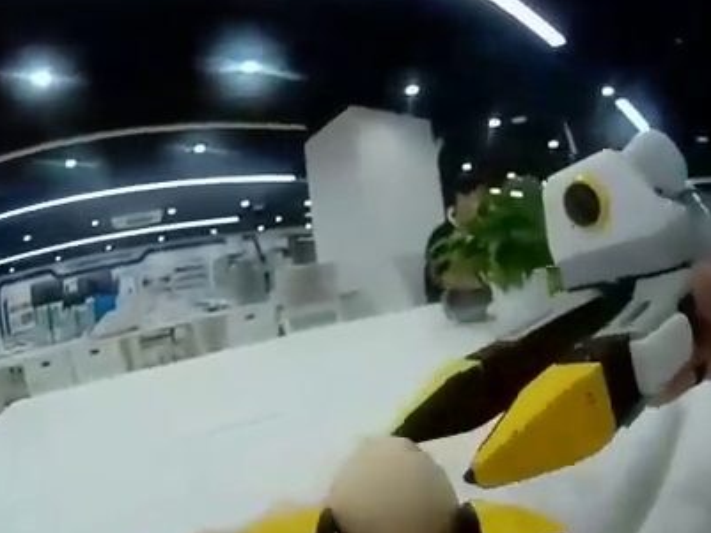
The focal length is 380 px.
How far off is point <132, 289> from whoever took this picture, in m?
approximately 4.70 metres
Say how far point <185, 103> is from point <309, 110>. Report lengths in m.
approximately 1.39 metres
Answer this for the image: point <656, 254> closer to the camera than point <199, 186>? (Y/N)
Y
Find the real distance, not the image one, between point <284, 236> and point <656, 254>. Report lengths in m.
approximately 5.36 metres
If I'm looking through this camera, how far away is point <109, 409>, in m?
approximately 0.53 metres
